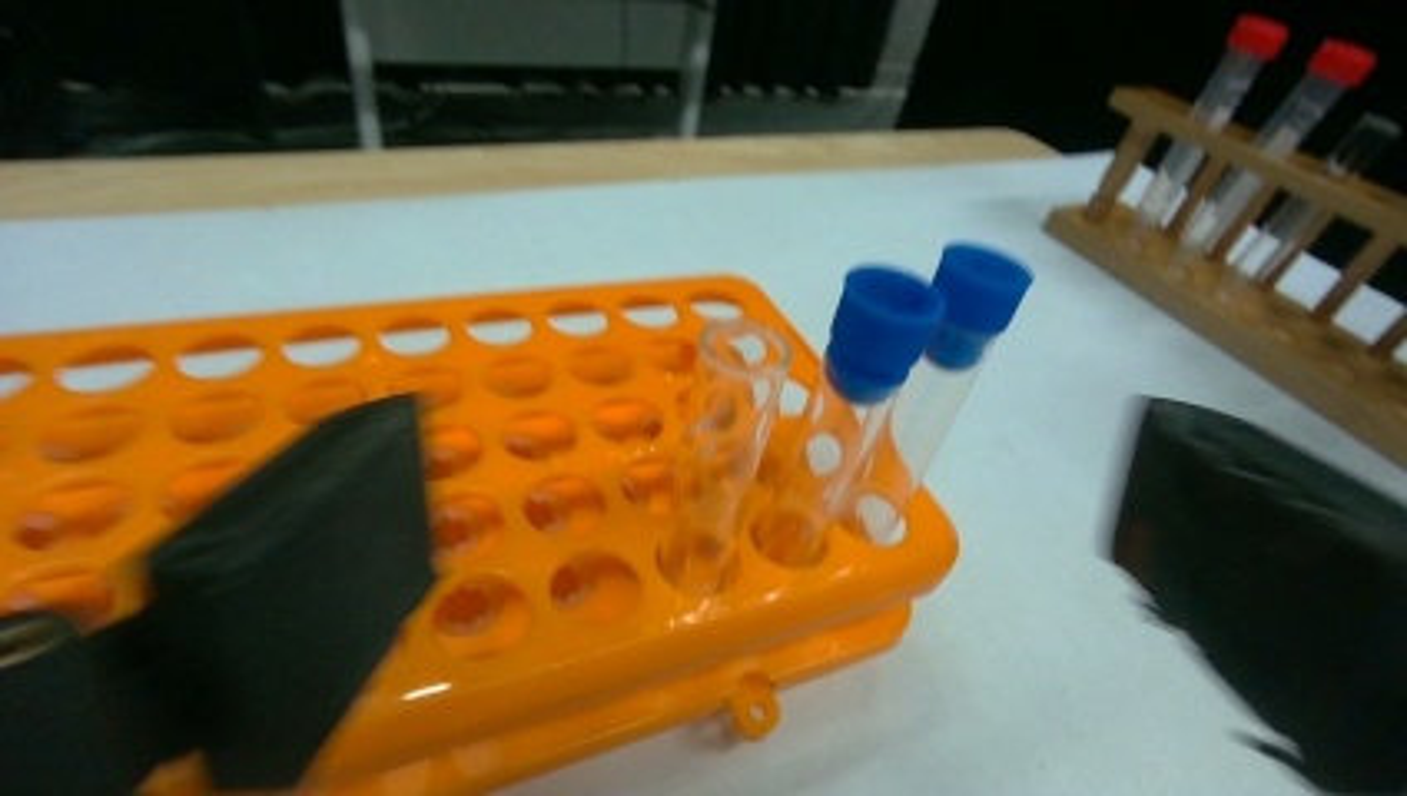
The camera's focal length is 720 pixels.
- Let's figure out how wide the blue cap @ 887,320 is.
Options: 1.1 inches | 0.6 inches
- 0.6 inches
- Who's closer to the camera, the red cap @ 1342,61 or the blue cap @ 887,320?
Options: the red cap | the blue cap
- the blue cap
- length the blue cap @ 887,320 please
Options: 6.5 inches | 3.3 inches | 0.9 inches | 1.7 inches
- 0.9 inches
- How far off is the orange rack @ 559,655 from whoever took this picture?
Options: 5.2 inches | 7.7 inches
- 5.2 inches
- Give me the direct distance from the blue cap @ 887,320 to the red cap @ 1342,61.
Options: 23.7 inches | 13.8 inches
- 13.8 inches
